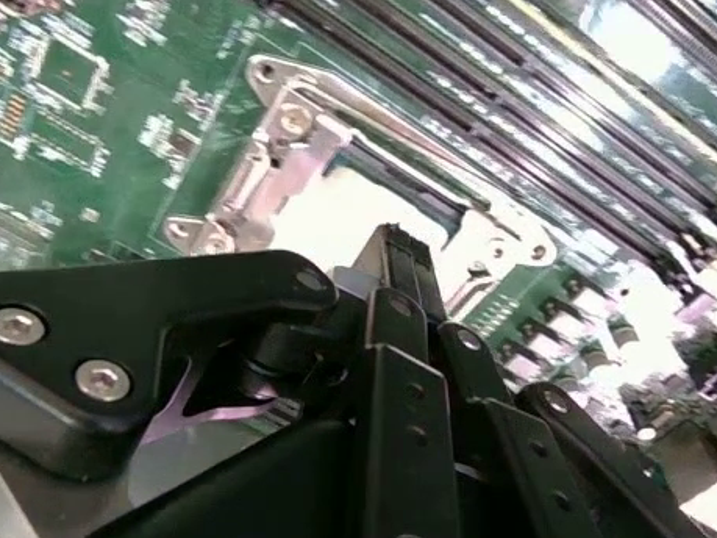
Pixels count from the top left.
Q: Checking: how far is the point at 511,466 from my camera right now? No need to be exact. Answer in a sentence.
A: The point at 511,466 sits about 9 centimetres away.
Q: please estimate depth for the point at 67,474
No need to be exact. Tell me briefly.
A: About 7 centimetres from the camera.
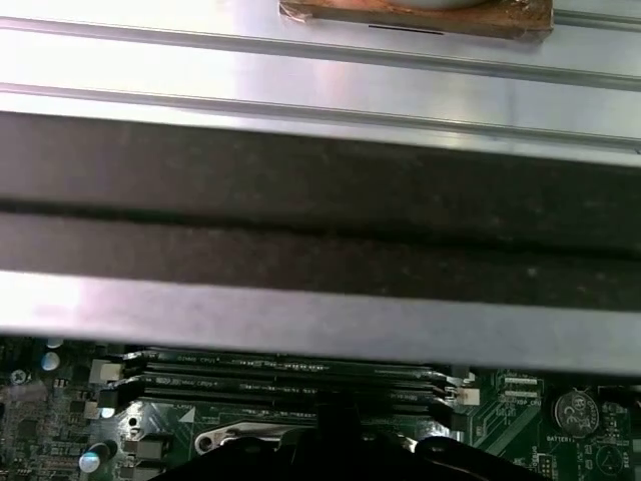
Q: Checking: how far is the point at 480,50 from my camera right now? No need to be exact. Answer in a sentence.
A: The point at 480,50 sits about 23 centimetres away.
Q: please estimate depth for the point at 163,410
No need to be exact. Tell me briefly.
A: About 17 centimetres from the camera.
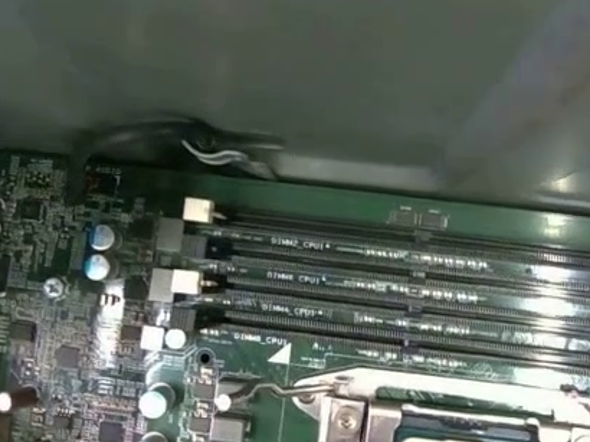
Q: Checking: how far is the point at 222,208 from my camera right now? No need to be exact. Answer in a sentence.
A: The point at 222,208 sits about 17 centimetres away.
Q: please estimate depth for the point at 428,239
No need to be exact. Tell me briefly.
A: About 17 centimetres from the camera.
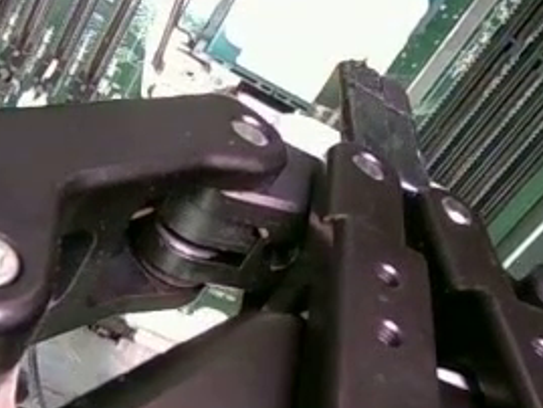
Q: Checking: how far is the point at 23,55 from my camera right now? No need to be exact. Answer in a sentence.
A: The point at 23,55 sits about 22 centimetres away.
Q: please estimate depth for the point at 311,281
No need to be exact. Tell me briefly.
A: About 10 centimetres from the camera.
